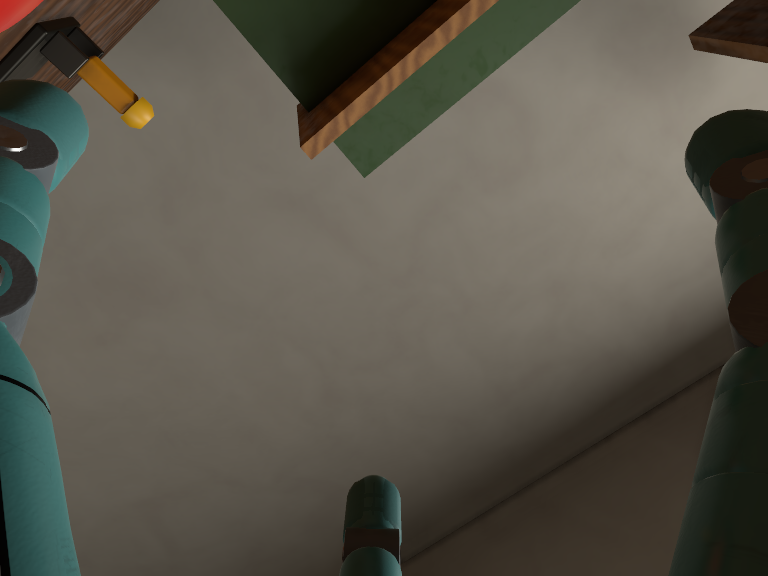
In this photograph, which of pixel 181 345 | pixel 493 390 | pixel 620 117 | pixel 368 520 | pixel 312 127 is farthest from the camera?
pixel 493 390

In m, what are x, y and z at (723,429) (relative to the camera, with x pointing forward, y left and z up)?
(0.061, -0.039, -0.016)

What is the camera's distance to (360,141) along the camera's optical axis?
115.4 cm

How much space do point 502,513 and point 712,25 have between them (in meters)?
2.307

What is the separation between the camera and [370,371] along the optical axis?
86.01 inches

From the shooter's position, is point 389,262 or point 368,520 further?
point 389,262

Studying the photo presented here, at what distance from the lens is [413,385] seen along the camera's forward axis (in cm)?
226.0

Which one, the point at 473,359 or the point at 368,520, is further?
the point at 473,359

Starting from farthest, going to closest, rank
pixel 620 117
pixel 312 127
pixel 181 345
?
1. pixel 181 345
2. pixel 620 117
3. pixel 312 127

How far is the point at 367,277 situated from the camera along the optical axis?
196.1 centimetres

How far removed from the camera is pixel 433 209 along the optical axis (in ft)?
6.120

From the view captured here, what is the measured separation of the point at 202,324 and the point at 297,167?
27.16 inches

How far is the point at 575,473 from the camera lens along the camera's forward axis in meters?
2.601

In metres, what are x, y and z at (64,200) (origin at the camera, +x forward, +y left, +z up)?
(1.653, 0.991, 0.271)

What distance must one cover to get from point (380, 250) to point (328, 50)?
928mm

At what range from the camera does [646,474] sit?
2389 mm

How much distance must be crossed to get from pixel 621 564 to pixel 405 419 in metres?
1.068

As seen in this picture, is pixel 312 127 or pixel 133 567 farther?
pixel 133 567

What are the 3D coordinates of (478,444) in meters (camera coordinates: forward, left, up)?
(2.508, -0.445, -0.737)

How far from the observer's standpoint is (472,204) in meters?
1.879

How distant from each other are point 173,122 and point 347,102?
0.868 meters

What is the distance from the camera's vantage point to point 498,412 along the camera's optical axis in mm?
2422

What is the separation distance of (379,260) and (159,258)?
75.3 centimetres
